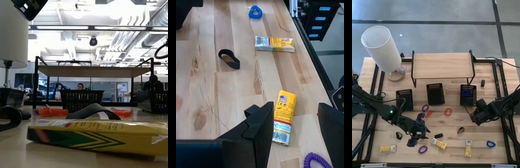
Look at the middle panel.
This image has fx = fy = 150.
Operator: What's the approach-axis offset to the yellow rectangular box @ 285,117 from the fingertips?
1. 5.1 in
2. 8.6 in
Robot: 1.
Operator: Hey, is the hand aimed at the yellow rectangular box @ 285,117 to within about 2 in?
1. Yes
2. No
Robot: 2.
